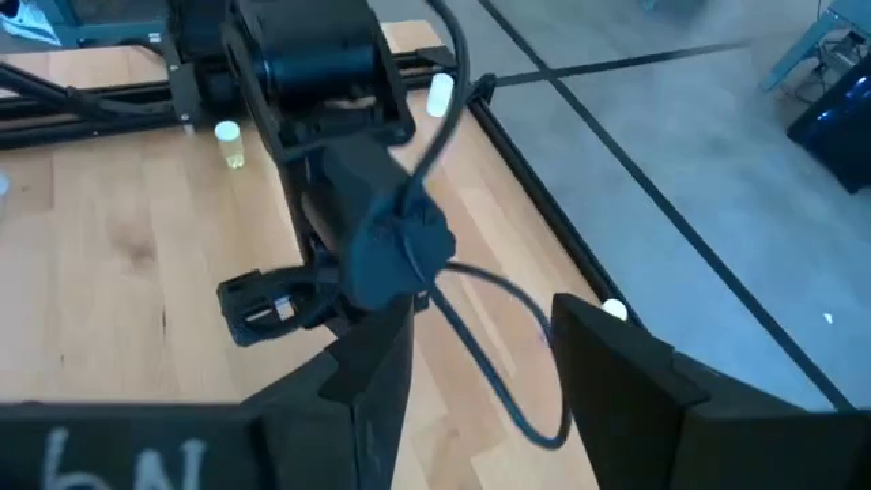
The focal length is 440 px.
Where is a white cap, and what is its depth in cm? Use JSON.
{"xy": [442, 82], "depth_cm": 66.8}
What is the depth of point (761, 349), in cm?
161.2
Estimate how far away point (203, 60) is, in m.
0.544
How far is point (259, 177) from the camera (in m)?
0.578
